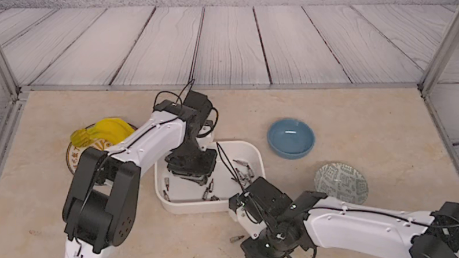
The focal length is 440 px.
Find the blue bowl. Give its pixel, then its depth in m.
(292, 139), 1.092 m
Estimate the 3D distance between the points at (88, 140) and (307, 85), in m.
0.638
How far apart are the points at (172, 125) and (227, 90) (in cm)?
51.2
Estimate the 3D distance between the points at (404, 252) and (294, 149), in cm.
56.9
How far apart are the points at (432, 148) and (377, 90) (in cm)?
22.2
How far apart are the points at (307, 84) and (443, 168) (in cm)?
41.3
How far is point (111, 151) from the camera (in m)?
0.657
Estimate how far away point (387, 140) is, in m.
1.122
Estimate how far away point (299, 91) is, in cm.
124.0
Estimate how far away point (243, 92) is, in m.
1.232
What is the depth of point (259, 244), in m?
0.806
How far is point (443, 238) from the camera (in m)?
0.517
